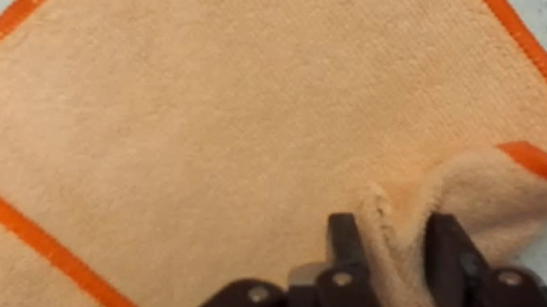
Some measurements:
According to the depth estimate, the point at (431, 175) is 17.6cm from the camera.
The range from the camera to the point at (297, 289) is 13.2cm.
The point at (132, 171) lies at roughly 18.8cm from the camera.
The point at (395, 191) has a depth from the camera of 18.2cm.
